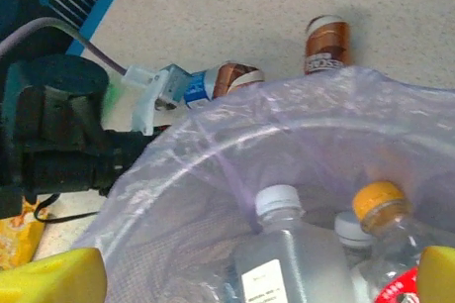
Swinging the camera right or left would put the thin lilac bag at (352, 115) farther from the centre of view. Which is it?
left
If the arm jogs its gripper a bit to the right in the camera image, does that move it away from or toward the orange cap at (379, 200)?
toward
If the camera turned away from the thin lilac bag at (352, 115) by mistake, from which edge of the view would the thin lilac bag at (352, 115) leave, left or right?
right
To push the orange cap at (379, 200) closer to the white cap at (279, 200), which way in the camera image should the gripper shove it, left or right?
left
